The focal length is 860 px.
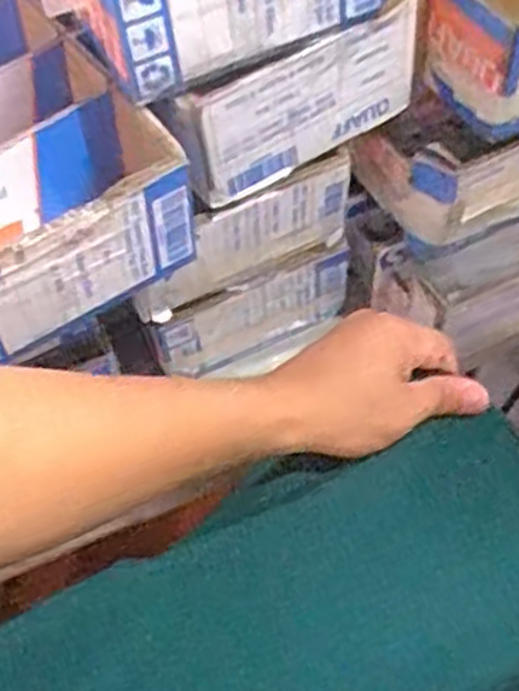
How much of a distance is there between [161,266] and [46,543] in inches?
7.27

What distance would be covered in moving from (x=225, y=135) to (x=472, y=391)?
0.20 metres

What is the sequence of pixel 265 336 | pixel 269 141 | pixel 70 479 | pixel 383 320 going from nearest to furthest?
1. pixel 70 479
2. pixel 383 320
3. pixel 269 141
4. pixel 265 336

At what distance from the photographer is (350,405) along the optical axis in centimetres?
45.6

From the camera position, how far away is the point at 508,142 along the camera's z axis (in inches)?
21.69

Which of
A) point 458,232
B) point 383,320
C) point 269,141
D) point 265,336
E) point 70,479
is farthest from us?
point 265,336

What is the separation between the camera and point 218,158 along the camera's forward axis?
51.4cm

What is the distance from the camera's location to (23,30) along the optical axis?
0.54m

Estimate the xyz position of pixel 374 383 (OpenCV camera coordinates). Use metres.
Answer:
(0.061, 0.021, 0.459)

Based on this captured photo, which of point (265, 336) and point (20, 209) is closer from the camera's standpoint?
point (20, 209)

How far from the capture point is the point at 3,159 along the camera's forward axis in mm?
451

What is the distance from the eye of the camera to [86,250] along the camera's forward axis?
440 millimetres

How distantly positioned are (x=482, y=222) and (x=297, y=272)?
0.426ft

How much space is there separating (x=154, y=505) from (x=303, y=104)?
29.5cm

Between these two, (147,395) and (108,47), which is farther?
(108,47)

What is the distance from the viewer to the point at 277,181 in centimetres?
55.0

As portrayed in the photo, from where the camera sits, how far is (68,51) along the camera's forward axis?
52.4 centimetres

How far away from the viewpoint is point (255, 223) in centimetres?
56.7

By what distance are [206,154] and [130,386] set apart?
0.561ft

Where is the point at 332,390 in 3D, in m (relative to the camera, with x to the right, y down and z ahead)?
(0.038, 0.024, 0.453)

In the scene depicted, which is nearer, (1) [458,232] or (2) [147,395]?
(2) [147,395]

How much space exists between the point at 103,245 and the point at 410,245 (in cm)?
25.4

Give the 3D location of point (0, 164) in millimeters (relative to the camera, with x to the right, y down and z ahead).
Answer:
(-133, -93, 451)
